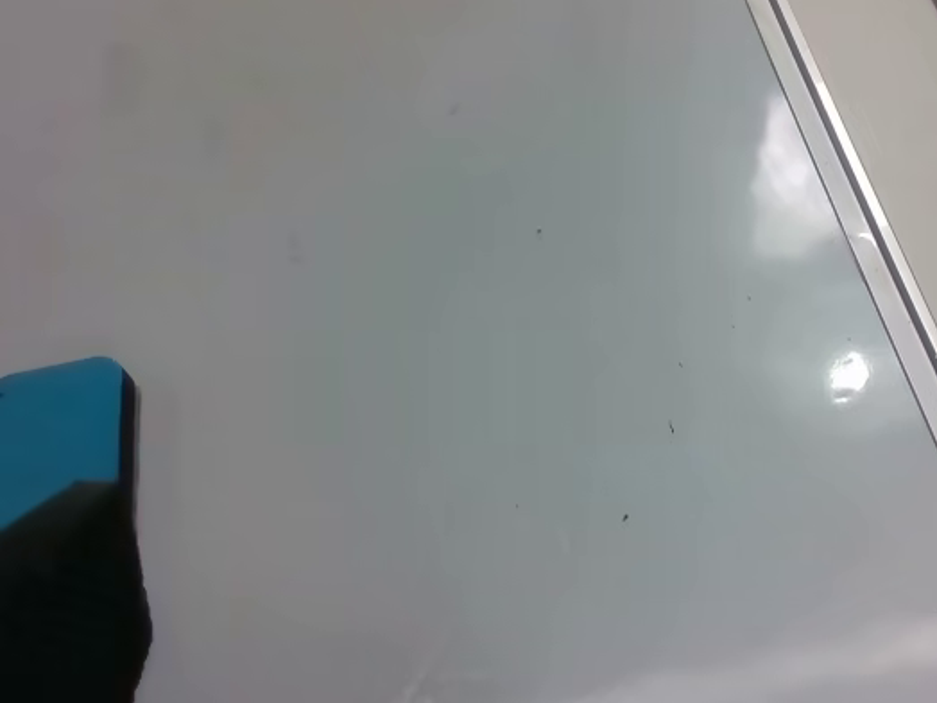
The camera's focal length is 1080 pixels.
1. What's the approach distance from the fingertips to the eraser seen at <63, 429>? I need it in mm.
245
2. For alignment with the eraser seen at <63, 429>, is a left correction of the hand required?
Yes
